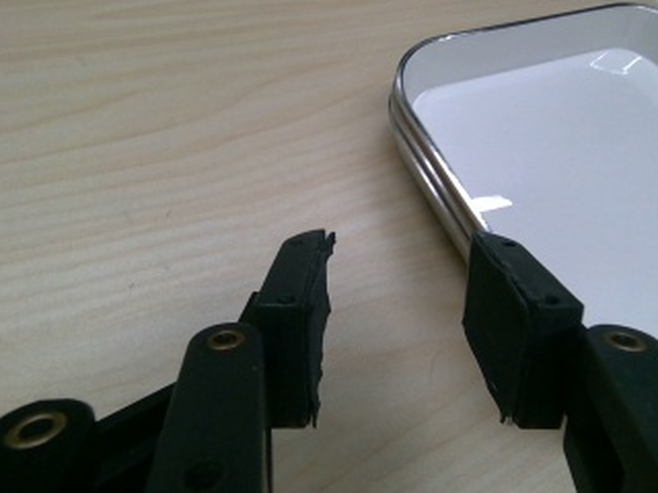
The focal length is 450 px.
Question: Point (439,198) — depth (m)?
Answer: 0.148 m

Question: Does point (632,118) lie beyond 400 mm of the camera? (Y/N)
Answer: N

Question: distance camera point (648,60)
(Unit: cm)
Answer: 20.7 cm

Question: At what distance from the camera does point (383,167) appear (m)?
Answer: 0.174 m

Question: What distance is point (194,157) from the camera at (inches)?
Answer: 6.6 in

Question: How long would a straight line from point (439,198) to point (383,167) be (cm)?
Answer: 3.4 cm

